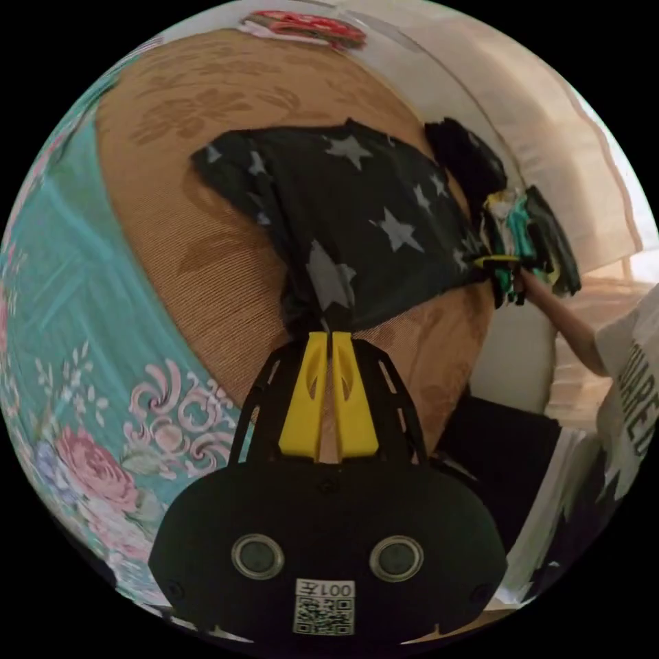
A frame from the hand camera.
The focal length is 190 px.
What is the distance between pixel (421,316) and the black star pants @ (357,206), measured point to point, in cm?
18.2 centimetres.

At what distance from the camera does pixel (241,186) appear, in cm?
14.8 centimetres.

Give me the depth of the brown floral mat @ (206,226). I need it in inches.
5.6 inches.

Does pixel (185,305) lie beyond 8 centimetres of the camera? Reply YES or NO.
YES.

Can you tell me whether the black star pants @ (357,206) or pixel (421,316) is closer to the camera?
The black star pants @ (357,206).

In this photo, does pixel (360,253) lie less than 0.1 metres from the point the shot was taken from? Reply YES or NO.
NO.

